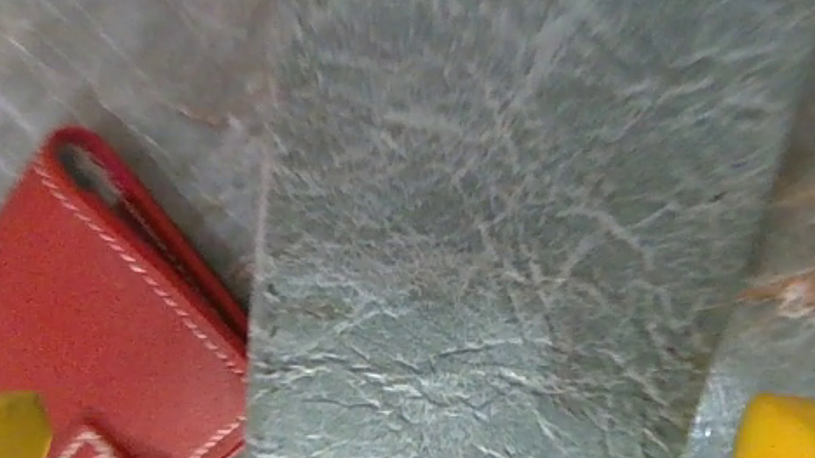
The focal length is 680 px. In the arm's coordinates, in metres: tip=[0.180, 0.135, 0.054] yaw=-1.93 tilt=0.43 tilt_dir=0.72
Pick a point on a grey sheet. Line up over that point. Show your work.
Grey sheet: at (507, 282)
Going straight down, the gripper lands at: (420, 387)
Gap right in the image ≈ 0.012 m
Gap up in the image ≈ 0.018 m
Image right, in the arm's axes = (cos(yaw), sin(yaw)) = (cos(-1.93), sin(-1.93)) = (-0.352, -0.936)
Image up, in the arm's axes = (-sin(yaw), cos(yaw)) = (0.936, -0.352)
Move = gap right · image right + gap up · image up = 0.012 · (-0.352, -0.936) + 0.018 · (0.936, -0.352) = (0.013, -0.018) m
Goal = tip + move = (0.180, 0.135) + (0.013, -0.018) = (0.193, 0.117) m
Distance to move = √(0.013² + (-0.018)²) = 0.022 m
Lined up before the move (within 0.02 m)? 0.022 ≥ 0.02, so no
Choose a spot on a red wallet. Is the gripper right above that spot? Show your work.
Red wallet: at (72, 317)
Going straight down, the gripper lands at: (420, 387)
Gap right in the image ≈ -0.088 m
Gap up in the image ≈ -0.012 m (measured parallel to the ground, though from here the point appears above the landing spot)
Image right, in the arm's axes = (cos(yaw), sin(yaw)) = (cos(-1.93), sin(-1.93)) = (-0.352, -0.936)
Image up, in the arm's axes = (-sin(yaw), cos(yaw)) = (0.936, -0.352)
Move = gap right · image right + gap up · image up = -0.088 · (-0.352, -0.936) + (-0.012) · (0.936, -0.352) = (0.020, 0.087) m
Goal = tip + move = (0.180, 0.135) + (0.020, 0.087) = (0.200, 0.222) m
Distance to move = √(0.020² + 0.087²) = 0.089 m
Lined up (within 0.02 m)? 0.089 ≥ 0.02, so no
